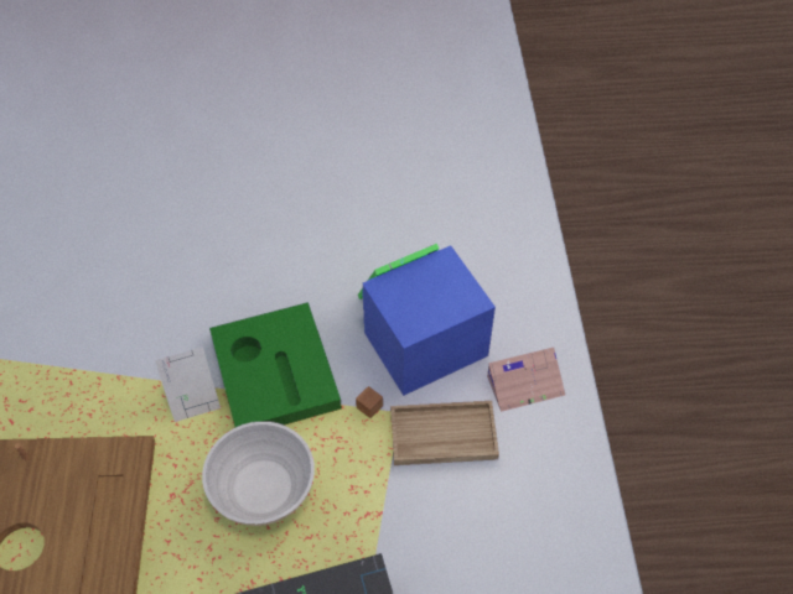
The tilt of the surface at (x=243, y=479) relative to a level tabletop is 2 deg.
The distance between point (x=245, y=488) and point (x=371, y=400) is 14.7cm.
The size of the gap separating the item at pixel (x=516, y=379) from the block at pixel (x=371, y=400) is 11.2cm.
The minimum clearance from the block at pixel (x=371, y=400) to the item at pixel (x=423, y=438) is 1.0cm.
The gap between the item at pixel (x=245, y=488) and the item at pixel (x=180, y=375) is 5.8cm.
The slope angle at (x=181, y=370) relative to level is 67 deg.
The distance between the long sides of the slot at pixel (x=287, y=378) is 1.2cm.
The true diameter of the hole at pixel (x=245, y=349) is 3.1cm.
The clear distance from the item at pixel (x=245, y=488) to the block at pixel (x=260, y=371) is 1.3cm.
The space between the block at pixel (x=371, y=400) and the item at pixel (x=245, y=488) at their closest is 7.4cm.
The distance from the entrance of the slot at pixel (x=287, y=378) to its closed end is 1.0cm.
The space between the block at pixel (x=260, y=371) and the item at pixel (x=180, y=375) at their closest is 0.9cm.
